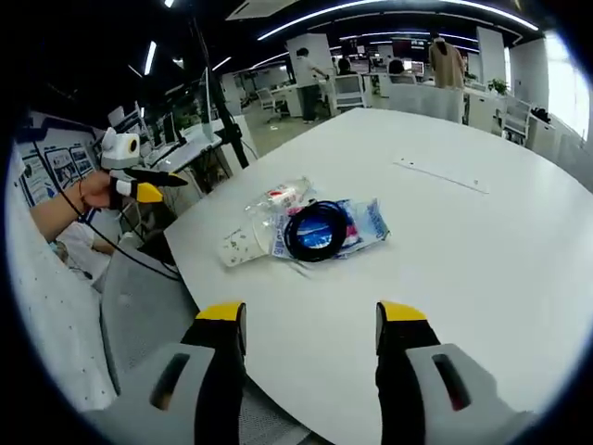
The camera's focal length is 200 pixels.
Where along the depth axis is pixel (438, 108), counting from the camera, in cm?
79.3cm
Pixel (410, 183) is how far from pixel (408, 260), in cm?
22.2cm
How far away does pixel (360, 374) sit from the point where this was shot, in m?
0.176m
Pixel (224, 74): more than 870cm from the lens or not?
No
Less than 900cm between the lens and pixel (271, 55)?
Yes
